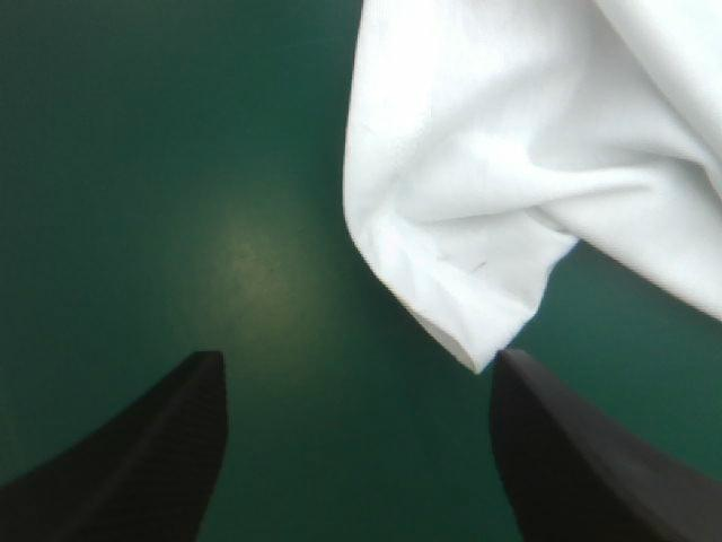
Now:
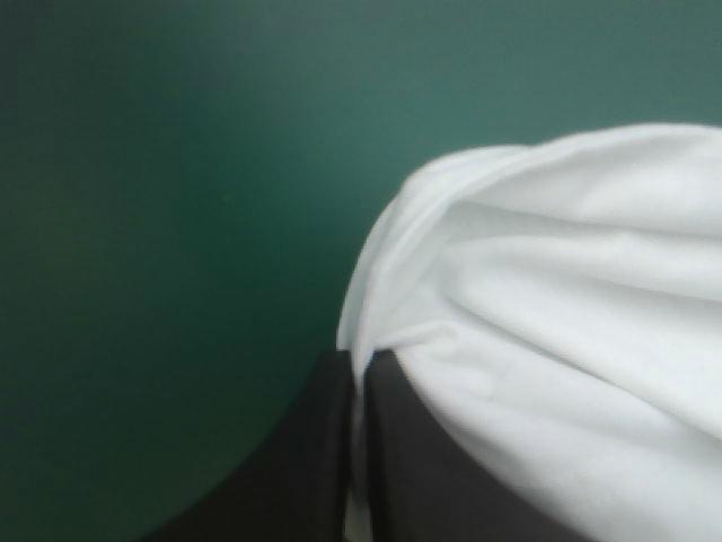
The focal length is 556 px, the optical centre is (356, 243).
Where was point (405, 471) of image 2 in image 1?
on the gripper
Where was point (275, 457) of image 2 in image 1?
on the gripper
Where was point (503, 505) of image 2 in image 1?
on the gripper
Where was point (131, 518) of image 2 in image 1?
out of view
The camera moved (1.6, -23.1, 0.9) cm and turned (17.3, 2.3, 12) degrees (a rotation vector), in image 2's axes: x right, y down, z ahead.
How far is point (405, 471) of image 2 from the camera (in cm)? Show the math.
Same point in image 1: it moves with the camera, so can't triangulate
Estimated depth ~ 7.3 cm
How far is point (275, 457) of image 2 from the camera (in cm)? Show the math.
Same point in image 1: it moves with the camera, so can't triangulate
Estimated depth ~ 7.7 cm
